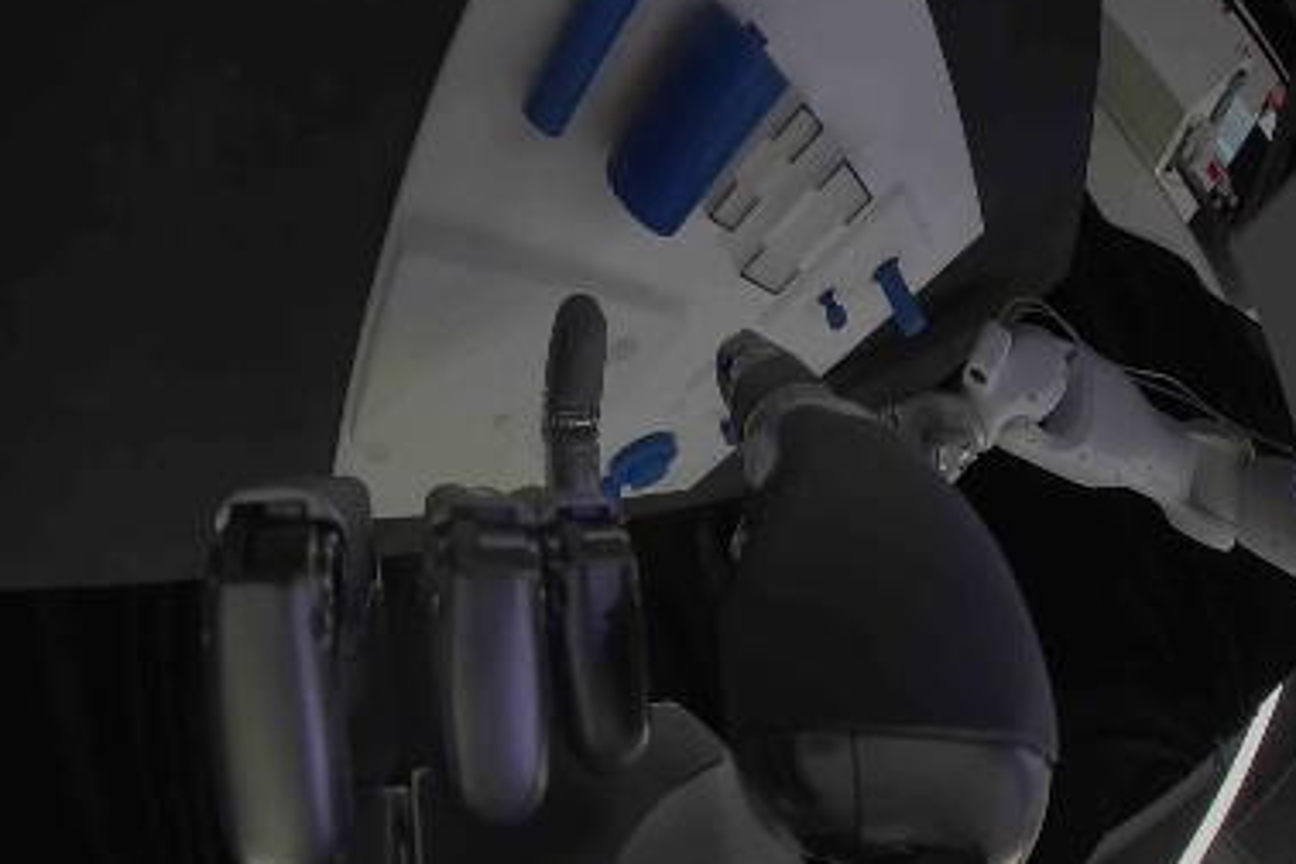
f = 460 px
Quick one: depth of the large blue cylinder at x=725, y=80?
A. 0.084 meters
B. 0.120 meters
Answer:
B.
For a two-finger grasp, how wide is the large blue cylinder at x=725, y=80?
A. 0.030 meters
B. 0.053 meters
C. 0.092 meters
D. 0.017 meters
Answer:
A.
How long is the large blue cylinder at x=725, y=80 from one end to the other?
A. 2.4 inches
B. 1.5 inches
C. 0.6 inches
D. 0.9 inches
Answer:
A.
